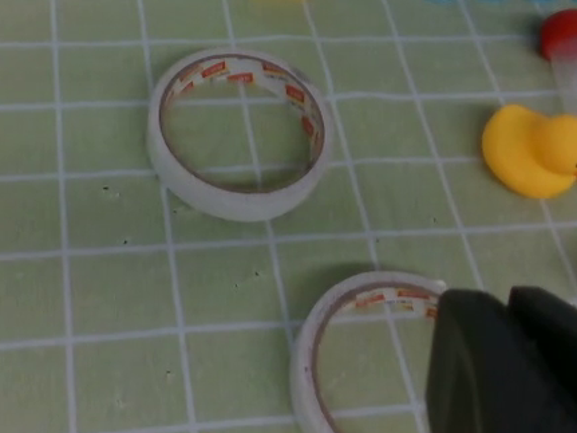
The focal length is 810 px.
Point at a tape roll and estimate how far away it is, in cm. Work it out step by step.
Location: (214, 66)
Edges: (147, 125), (331, 145)
Apparent span = sqrt((331 - 147)**2 + (145 - 125)**2) = 185 px
Actual span ~ 9.6 cm
Depth = focal length * actual span / apparent span = 810 * 9.6 / 185 = 42.0 cm
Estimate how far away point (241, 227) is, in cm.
40.9
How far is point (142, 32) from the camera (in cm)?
47.3
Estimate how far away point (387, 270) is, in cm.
40.7
